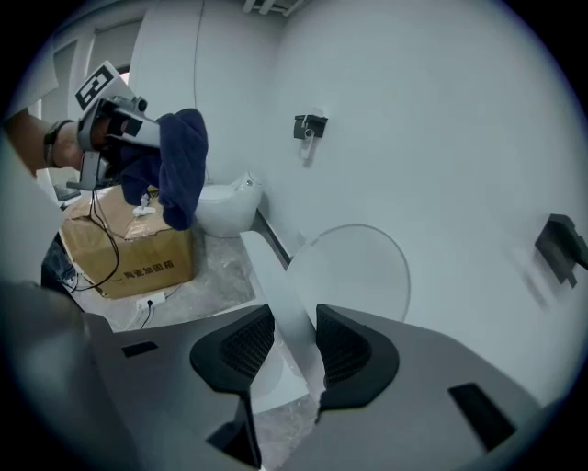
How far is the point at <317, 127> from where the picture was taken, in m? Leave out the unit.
0.623
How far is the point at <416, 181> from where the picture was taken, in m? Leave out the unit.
0.351
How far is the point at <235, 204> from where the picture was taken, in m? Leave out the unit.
1.101
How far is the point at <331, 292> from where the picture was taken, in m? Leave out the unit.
0.329
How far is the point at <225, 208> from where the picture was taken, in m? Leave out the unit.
1.083
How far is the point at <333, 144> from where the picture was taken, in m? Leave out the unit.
0.614
